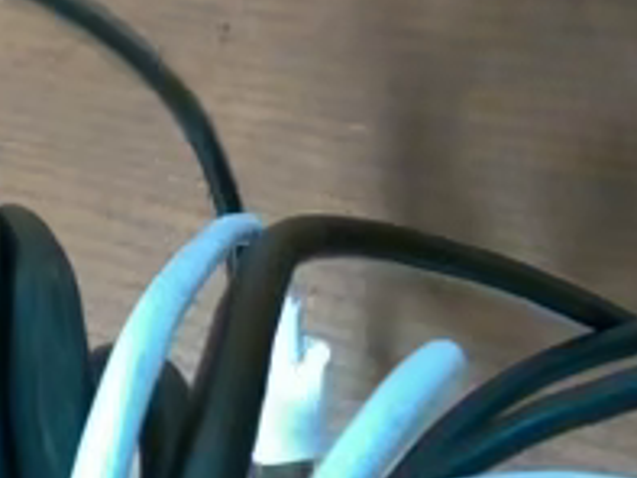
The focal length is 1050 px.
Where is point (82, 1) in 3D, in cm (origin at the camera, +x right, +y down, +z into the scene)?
(-5.6, -5.7, 25.4)

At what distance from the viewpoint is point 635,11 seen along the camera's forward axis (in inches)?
8.92

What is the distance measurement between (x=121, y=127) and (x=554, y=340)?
105 millimetres

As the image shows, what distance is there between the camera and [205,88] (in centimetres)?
24.4

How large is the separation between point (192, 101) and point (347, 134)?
0.036 m

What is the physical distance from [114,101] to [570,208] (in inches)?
3.99

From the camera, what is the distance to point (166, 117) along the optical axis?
24.5 cm

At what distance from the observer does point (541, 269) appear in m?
0.222

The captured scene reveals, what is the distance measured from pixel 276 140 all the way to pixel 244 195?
0.045 ft

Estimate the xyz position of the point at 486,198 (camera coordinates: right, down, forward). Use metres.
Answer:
(0.032, -0.007, 0.227)

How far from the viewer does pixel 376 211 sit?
23.1cm

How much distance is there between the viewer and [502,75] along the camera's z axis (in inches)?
9.05

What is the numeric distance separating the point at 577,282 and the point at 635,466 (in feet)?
0.119

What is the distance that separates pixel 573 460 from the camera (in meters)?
0.215

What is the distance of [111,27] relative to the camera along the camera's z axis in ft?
0.825

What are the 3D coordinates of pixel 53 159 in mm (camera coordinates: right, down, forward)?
(-63, -20, 250)

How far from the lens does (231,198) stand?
0.239 metres
